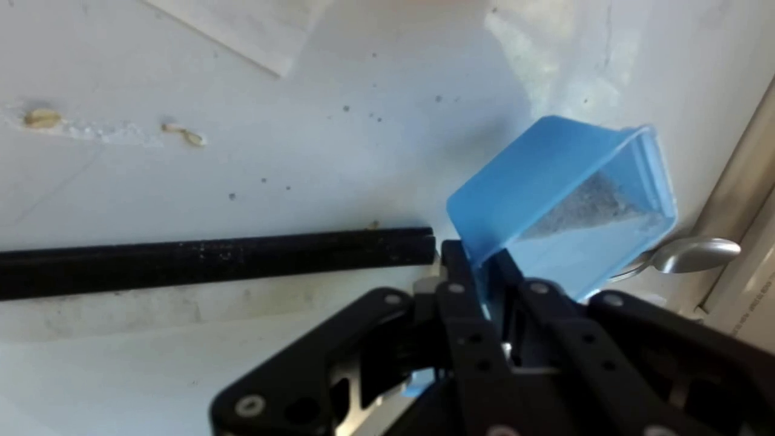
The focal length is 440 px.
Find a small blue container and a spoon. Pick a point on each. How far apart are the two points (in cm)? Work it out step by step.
Small blue container: at (542, 169), depth: about 15.5 cm
Spoon: at (696, 255), depth: about 28.3 cm
Offset in the image plane: about 14.7 cm
Depth offset = 28.3 - 15.5 = 12.8 cm
Total distance = sqrt(offset in the image plane^2 + depth offset^2) = sqrt(14.7^2 + 12.8^2) = 19.5 cm
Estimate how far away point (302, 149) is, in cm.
17.1
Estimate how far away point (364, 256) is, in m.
0.205
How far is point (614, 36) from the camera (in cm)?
18.3
